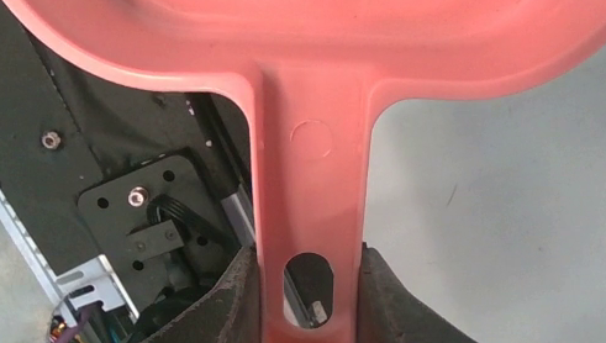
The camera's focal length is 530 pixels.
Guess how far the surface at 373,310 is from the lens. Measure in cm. 10.0 centimetres
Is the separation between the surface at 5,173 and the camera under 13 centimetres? nope
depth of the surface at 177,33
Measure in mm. 140 millimetres
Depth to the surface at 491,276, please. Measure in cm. 30.9 centimetres
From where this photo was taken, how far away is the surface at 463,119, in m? 0.284 metres
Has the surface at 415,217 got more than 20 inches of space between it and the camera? nope
